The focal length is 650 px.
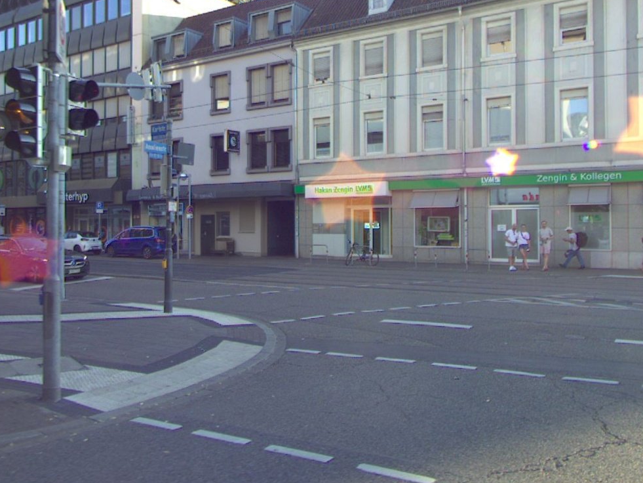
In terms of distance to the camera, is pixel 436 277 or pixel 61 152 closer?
pixel 61 152

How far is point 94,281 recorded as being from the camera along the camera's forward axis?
58.0ft

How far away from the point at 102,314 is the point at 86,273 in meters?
9.66

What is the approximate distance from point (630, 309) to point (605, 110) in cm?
1699

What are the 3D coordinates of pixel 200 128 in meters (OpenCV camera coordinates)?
(-7.13, -6.39, 37.23)

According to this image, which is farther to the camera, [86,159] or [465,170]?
[86,159]

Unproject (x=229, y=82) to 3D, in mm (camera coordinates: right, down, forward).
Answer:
(-5236, -8716, 36138)

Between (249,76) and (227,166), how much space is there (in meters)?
5.01

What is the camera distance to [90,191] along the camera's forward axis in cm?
3992

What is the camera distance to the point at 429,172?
30.9 m

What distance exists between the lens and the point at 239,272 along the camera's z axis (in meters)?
19.8

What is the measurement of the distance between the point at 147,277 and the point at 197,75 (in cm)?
2161

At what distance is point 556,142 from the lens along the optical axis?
28239 millimetres

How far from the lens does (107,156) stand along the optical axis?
4141 centimetres

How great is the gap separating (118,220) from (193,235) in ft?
28.1

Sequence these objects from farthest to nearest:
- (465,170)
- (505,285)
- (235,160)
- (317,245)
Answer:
(235,160)
(317,245)
(465,170)
(505,285)

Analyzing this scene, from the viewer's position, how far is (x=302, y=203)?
112 feet

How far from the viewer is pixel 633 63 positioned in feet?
88.1

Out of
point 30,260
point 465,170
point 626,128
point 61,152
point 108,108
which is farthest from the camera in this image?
point 108,108

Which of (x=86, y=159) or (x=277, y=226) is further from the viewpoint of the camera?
(x=86, y=159)

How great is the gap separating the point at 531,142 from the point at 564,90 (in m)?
2.32

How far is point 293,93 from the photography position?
34.1 m

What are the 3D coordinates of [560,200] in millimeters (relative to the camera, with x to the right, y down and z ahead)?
(9598, -1648, 28239)
